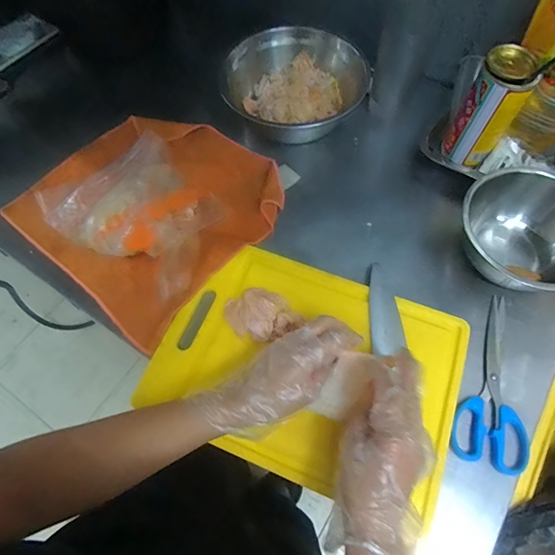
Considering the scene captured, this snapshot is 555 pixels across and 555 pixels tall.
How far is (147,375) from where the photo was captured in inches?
17.09

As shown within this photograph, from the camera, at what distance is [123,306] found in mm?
487

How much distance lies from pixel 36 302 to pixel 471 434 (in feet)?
4.735

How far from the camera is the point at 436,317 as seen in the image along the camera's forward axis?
0.462m

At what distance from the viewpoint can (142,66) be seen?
75.3cm

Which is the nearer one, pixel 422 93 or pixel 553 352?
pixel 553 352

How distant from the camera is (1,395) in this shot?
1193mm

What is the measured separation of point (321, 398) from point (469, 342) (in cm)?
20.6

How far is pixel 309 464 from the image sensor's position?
15.36 inches

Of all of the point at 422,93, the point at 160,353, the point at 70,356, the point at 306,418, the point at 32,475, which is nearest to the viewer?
the point at 32,475

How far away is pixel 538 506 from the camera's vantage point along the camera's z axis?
584mm

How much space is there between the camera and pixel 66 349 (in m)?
1.244

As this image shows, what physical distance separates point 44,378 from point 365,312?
118.0 centimetres

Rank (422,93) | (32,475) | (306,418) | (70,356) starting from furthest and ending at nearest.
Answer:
1. (70,356)
2. (422,93)
3. (306,418)
4. (32,475)

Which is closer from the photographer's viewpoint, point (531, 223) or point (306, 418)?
point (306, 418)

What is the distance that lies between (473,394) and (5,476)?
457 millimetres

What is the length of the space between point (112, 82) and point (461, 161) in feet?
2.205

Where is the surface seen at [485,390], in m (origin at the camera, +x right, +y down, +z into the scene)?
(0.242, 0.132, 0.431)

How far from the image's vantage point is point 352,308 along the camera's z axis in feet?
1.547

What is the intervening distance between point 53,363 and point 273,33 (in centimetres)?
118.4

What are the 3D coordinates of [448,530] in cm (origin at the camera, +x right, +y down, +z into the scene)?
(18.1, 26.9, 39.2)

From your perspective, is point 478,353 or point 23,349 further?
point 23,349

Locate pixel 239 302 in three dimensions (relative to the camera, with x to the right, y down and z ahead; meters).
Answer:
(-0.047, 0.032, 0.463)
